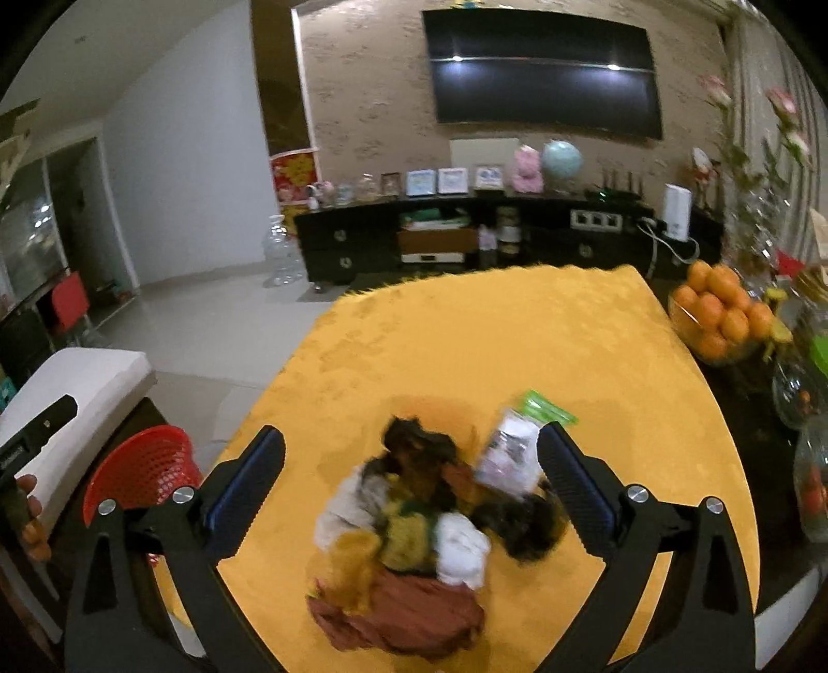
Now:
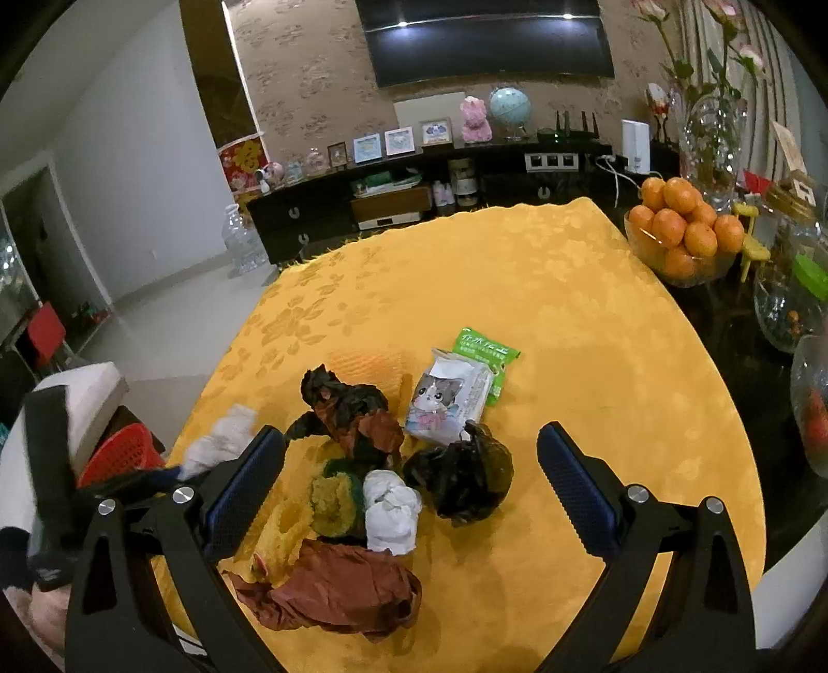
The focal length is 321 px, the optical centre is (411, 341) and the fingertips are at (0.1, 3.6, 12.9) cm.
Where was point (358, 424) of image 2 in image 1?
[440, 472]
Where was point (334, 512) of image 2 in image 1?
[408, 548]
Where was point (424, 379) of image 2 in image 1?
[496, 434]
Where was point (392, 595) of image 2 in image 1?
[468, 623]
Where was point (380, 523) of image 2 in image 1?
[450, 560]
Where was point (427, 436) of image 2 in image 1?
[496, 486]
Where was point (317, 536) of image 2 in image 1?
[387, 567]
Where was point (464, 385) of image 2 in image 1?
[531, 443]
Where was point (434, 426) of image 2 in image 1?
[502, 477]
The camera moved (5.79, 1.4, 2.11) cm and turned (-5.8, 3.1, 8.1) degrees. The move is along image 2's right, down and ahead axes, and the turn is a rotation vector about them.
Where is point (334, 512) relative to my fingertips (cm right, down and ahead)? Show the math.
Same point in image 1: (408, 548)
Lens distortion: too large to triangulate
Estimated depth ≈ 17.6 cm
Right of the camera ≈ -4.8 cm
Down from the camera ≈ 10.7 cm
From the fingertips = (right, down, depth) − fingertips = (-4.8, 10.7, 17.6) − (0.1, 3.6, 12.9) = (-4.9, 7.1, 4.7) cm
Would the fingertips close on that exact spot? no
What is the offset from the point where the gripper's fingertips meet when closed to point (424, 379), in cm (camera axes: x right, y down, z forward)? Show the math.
Same point in image 1: (496, 434)
Lens distortion: too large to triangulate
Estimated depth ≈ 25.3 cm
Right of the camera = (x − centre x) × depth ÷ focal length = (424 − 411) × 25.3 ÷ 321 = 1.0 cm
Down from the camera = (y − centre y) × depth ÷ focal length = (379 − 341) × 25.3 ÷ 321 = 3.0 cm
From the fingertips = (right, down, depth) − fingertips = (1.0, 3.0, 25.3) − (0.1, 3.6, 12.9) = (0.9, -0.6, 12.4) cm
Would the fingertips close on that exact spot? no
